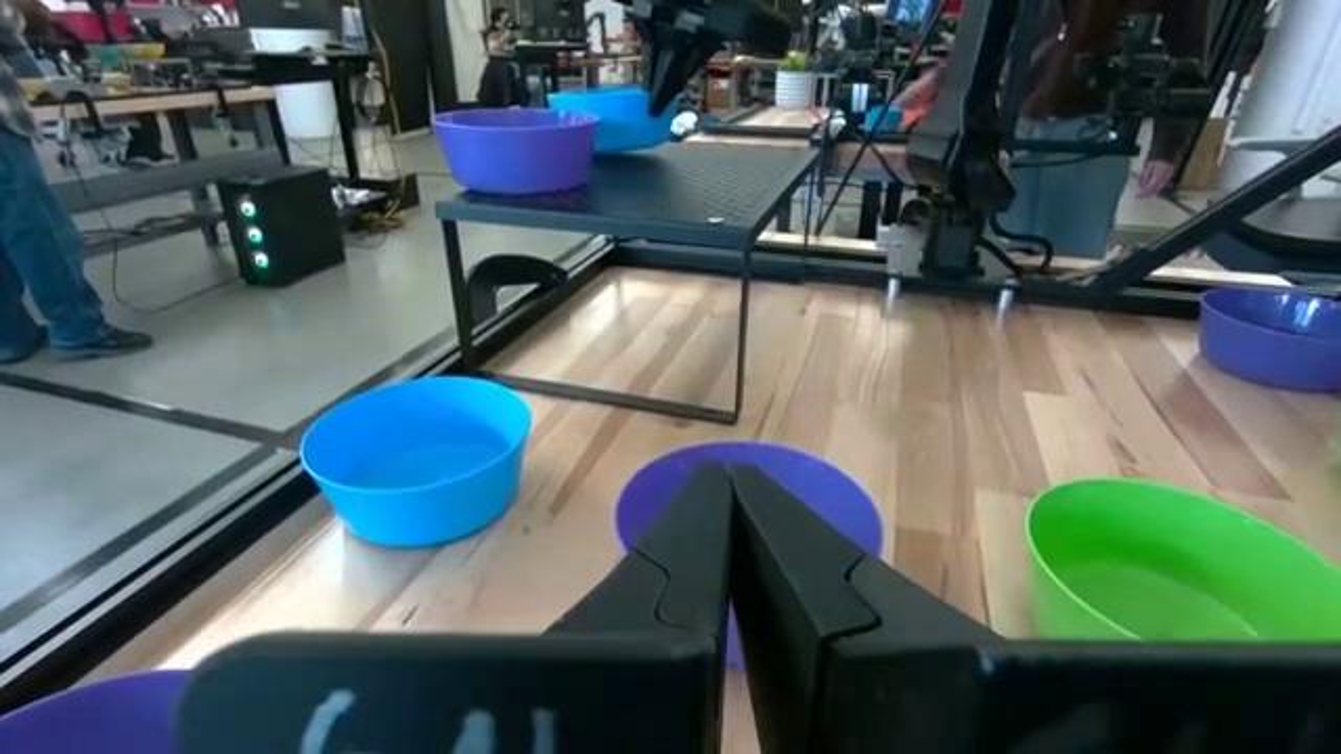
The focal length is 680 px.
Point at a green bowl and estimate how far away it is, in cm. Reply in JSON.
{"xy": [1161, 566], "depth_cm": 31.7}
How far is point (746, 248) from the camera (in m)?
0.397
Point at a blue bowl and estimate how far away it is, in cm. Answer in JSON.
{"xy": [411, 451], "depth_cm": 40.4}
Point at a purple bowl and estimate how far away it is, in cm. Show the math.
Pixel: (518, 153)
Edge pixels: (443, 151), (591, 151)
Span in the image = 591 - 443 = 148 px
Real span ≈ 9.9 cm
Distance = focal length * real span / span in the image = 680 * 9.9 / 148 = 45.5 cm
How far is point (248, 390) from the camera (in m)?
2.020
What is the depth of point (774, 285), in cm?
68.5
